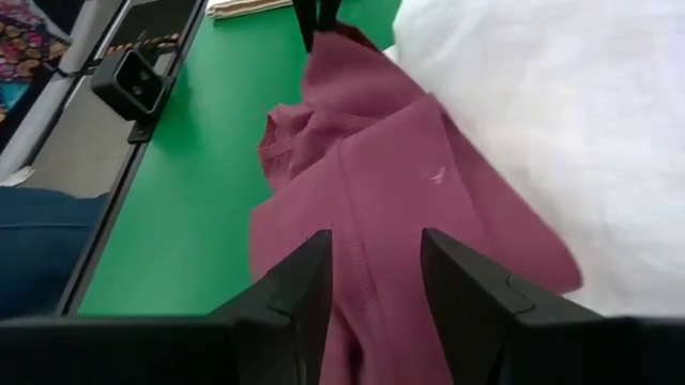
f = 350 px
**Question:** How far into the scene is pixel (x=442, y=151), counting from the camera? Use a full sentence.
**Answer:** Pixel (x=442, y=151) has a depth from the camera of 14.6 centimetres.

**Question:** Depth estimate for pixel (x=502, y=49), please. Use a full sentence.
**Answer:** The camera depth at pixel (x=502, y=49) is 18.9 centimetres.

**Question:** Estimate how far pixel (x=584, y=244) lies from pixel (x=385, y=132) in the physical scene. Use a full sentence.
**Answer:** distance from pixel (x=385, y=132) to pixel (x=584, y=244) is roughly 9.3 centimetres

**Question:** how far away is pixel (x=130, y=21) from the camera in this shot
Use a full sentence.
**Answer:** Pixel (x=130, y=21) is at a depth of 231.4 centimetres.

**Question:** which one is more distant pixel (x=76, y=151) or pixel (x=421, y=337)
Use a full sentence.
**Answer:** Of pixel (x=76, y=151) and pixel (x=421, y=337), the more remote from the camera is pixel (x=76, y=151).

